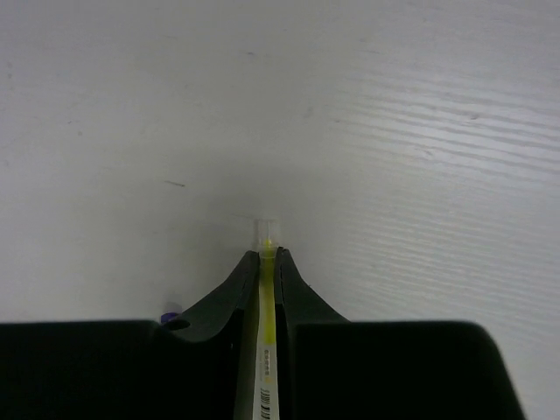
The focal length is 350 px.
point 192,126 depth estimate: 0.147 m
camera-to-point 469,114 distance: 0.130 m
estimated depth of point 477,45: 0.126 m
